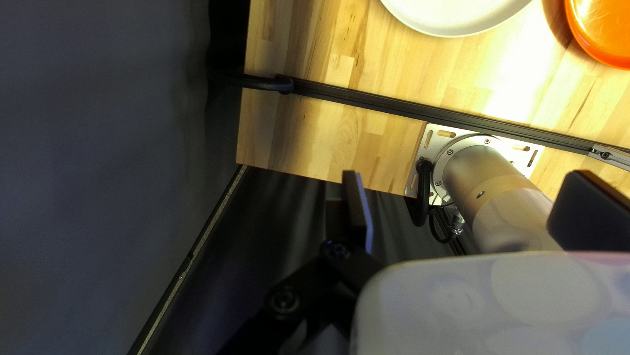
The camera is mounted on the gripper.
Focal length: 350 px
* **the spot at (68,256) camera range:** 37.7 centimetres
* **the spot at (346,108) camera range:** 52.9 centimetres
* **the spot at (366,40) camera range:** 48.5 centimetres
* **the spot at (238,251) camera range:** 81.1 centimetres
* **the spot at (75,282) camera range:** 40.1 centimetres
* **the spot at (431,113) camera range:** 52.1 centimetres
